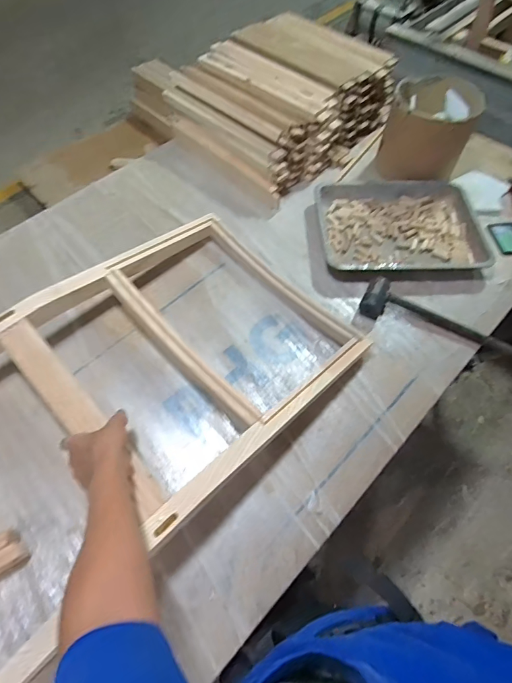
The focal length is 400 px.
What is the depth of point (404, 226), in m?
0.948
